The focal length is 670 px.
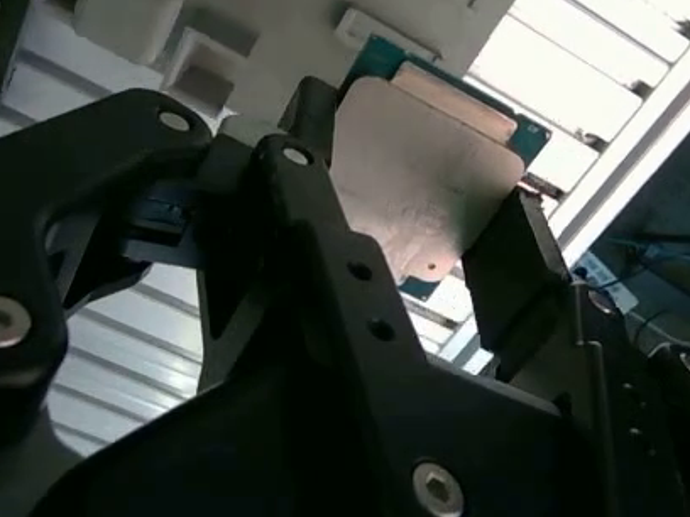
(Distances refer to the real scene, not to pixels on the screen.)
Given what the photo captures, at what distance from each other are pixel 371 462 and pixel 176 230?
5.6 centimetres

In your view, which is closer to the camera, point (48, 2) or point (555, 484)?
point (555, 484)

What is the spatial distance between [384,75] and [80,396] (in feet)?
1.501

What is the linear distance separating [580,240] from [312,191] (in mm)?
359

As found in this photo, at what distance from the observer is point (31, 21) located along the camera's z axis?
0.358 m

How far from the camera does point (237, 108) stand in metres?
0.376

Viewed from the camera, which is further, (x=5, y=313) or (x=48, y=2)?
(x=48, y=2)

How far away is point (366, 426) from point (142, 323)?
0.434m

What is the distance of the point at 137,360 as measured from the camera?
49.5 centimetres

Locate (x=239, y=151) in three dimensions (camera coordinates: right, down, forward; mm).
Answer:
(-18, -18, 113)

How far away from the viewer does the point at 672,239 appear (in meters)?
1.300

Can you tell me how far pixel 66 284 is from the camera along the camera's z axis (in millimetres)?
91

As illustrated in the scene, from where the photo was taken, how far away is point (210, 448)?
0.218 ft

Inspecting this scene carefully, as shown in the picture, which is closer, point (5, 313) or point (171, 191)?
point (5, 313)

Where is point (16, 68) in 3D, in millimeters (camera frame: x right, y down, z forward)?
(-186, -108, 374)

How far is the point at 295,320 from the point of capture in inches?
3.26

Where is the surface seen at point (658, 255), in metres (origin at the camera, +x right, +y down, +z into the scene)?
(0.633, -0.005, 1.326)

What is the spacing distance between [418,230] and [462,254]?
0.012m

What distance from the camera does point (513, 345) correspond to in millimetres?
127

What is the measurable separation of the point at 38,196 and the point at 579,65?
0.344 meters

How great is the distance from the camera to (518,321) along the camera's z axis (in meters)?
0.130

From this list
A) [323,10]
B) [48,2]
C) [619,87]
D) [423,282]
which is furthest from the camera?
[619,87]

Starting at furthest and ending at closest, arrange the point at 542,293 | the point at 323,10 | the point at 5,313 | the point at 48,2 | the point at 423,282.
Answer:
the point at 323,10 > the point at 48,2 > the point at 423,282 > the point at 542,293 > the point at 5,313
